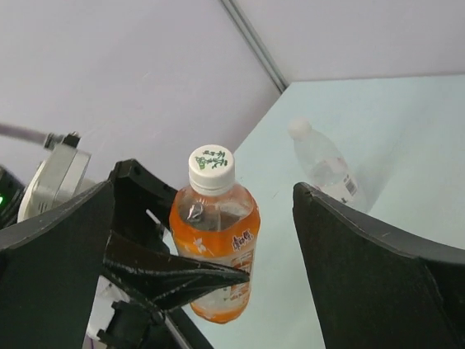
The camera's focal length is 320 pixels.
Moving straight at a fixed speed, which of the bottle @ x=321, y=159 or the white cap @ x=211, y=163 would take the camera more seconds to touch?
the bottle
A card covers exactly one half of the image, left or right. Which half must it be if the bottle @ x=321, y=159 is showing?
left
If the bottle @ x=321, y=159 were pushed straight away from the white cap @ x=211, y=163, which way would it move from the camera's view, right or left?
right
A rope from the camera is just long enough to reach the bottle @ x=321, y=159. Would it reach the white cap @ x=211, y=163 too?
yes
